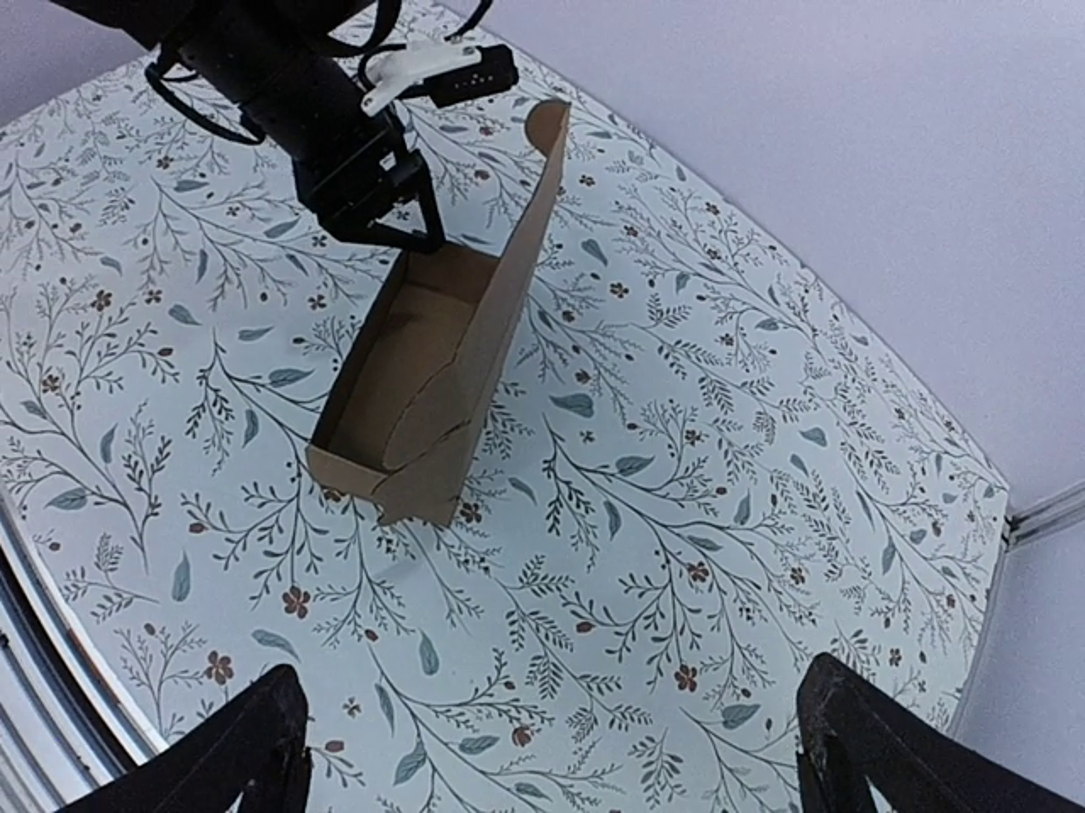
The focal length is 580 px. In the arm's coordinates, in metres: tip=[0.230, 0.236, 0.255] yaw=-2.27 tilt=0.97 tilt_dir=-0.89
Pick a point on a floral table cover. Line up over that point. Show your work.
Floral table cover: pixel (721, 492)
Where the gripper would land: (436, 699)
Error right in the picture ≈ 0.206 m
Error up in the picture ≈ 0.147 m
Picture right, in the arm's axes = (cos(yaw), sin(yaw)) = (cos(-2.27), sin(-2.27)) = (-0.644, -0.765)
Picture up, in the arm's axes = (-sin(yaw), cos(yaw)) = (0.765, -0.644)
Move = error right × picture right + error up × picture up = 0.206 × (-0.644, -0.765) + 0.147 × (0.765, -0.644) = (-0.020, -0.252) m
New position = tip + move = (0.230, 0.236) + (-0.020, -0.252) = (0.210, -0.016) m
Distance to move = √((-0.020)² + (-0.252)²) = 0.253 m
Lined up to begin with (within 0.02 m)? 0.253 ≥ 0.02, so no
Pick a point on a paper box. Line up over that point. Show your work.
Paper box: pixel (424, 309)
Where the gripper would land: (436, 699)
Error right in the picture ≈ -0.025 m
Error up in the picture ≈ 0.270 m
Picture right, in the arm's axes = (cos(yaw), sin(yaw)) = (cos(-2.27), sin(-2.27)) = (-0.644, -0.765)
Picture up, in the arm's axes = (-sin(yaw), cos(yaw)) = (0.765, -0.644)
Move = error right × picture right + error up × picture up = -0.025 × (-0.644, -0.765) + 0.270 × (0.765, -0.644) = (0.223, -0.155) m
New position = tip + move = (0.230, 0.236) + (0.223, -0.155) = (0.453, 0.081) m
Distance to move = √(0.223² + (-0.155)²) = 0.272 m
Lined up to begin with (within 0.02 m)? 0.272 ≥ 0.02, so no
